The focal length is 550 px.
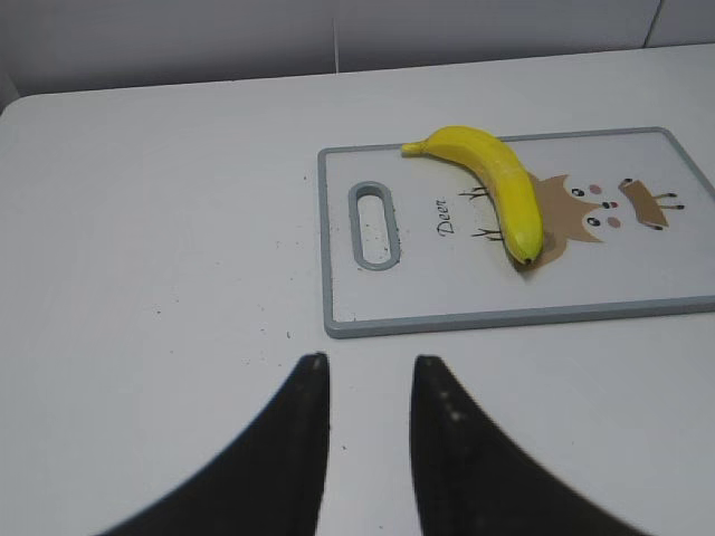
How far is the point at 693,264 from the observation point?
44.9 centimetres

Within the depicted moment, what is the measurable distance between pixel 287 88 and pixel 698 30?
0.528m

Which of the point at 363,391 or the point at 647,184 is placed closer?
the point at 363,391

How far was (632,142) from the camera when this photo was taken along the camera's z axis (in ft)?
1.828

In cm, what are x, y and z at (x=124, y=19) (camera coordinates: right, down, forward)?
(-27.0, -26.5, 64.1)

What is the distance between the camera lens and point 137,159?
563 mm

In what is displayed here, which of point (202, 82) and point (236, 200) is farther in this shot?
point (202, 82)

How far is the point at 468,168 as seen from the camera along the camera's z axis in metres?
0.524

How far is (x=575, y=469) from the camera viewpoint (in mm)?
346

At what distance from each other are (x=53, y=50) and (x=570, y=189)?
0.605 metres

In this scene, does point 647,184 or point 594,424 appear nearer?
point 594,424

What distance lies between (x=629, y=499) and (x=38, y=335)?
42.5 centimetres

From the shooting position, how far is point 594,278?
44.1 cm

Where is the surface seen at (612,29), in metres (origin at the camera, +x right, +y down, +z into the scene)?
(0.325, -0.280, 0.708)

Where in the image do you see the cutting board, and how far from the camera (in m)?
(369, 314), 0.421 m

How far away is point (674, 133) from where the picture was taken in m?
0.570

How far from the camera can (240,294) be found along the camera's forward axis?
44.4 cm

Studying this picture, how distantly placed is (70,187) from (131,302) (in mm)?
170
